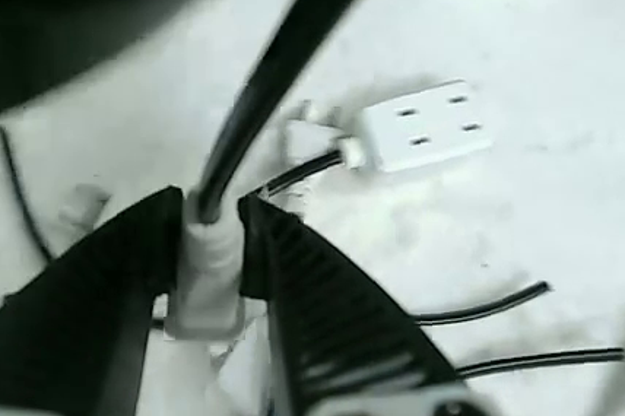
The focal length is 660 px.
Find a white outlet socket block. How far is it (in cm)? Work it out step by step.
Position in the image: (432, 126)
Endpoints: (363, 144), (481, 113)
Span in the image = sqrt((481 - 363)^2 + (144 - 113)^2) = 122 px
True span ≈ 4.6 cm
Distance = focal length * true span / span in the image = 660 * 4.6 / 122 = 24.9 cm
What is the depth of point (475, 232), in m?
0.248
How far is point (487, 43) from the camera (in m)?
0.287
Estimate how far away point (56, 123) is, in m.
0.278
